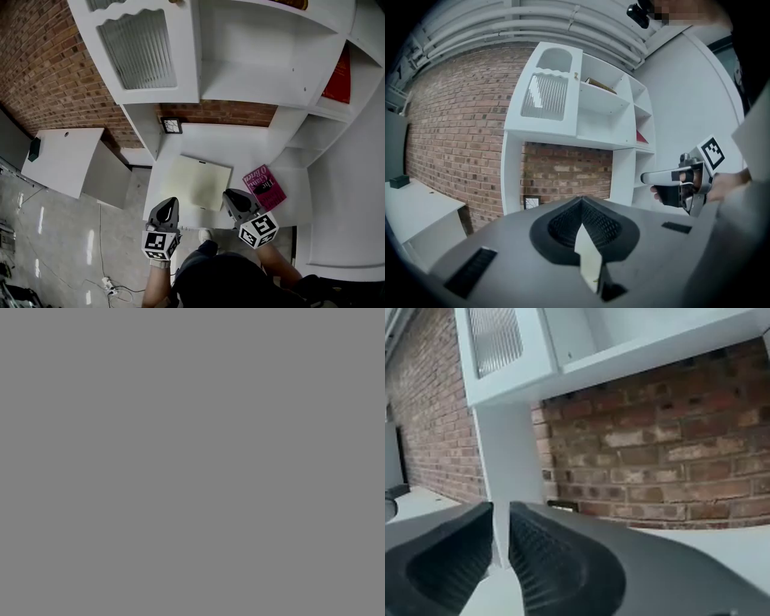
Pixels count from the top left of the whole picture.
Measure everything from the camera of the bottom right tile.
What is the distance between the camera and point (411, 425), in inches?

Depth: 57.5 inches.

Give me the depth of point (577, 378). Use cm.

About 42.1 centimeters.

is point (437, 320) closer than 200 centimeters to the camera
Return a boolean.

true

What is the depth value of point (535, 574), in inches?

3.6 inches.

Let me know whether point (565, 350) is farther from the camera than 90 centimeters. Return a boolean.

false

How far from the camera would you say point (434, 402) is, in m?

Depth: 1.155 meters.

